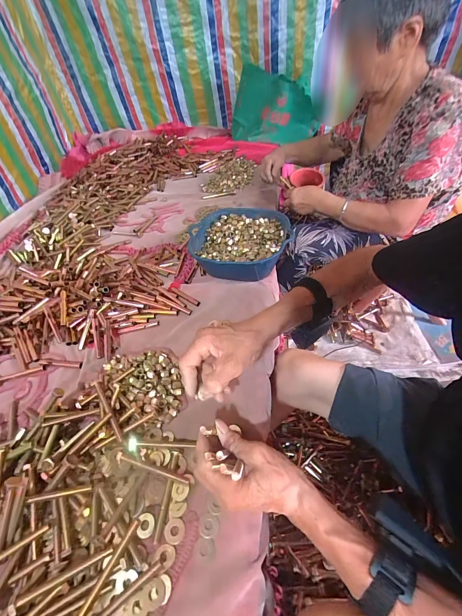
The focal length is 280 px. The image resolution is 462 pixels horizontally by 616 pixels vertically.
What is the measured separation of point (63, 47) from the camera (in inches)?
41.91

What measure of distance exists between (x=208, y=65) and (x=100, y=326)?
1237mm

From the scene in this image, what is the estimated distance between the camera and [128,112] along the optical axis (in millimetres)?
1269

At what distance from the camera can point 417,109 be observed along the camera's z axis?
645 mm

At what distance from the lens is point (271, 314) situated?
0.397m

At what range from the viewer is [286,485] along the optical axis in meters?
0.312

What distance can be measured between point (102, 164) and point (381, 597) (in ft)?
4.484

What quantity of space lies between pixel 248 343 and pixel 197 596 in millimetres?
276

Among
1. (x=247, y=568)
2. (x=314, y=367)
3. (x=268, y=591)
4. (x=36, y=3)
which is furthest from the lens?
(x=36, y=3)

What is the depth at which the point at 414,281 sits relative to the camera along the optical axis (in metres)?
0.384

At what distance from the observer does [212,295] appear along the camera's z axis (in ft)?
2.034

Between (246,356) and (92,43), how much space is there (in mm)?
1348

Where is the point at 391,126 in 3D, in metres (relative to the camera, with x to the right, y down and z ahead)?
(0.395, -0.447, 0.693)

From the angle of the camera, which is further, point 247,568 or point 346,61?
point 346,61

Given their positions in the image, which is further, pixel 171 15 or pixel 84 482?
pixel 171 15

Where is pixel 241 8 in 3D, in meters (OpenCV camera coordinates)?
(0.041, -1.141, 1.077)

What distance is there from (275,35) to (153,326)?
1303 millimetres

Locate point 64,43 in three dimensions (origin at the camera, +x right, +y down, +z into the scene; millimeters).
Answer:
(-621, -987, 1054)

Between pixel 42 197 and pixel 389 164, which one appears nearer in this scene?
pixel 389 164

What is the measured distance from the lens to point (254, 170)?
1074mm

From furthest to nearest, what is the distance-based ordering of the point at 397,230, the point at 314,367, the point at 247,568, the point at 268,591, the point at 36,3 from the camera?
the point at 36,3 > the point at 397,230 > the point at 314,367 > the point at 268,591 > the point at 247,568

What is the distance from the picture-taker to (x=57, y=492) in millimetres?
354

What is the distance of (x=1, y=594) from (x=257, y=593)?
0.947ft
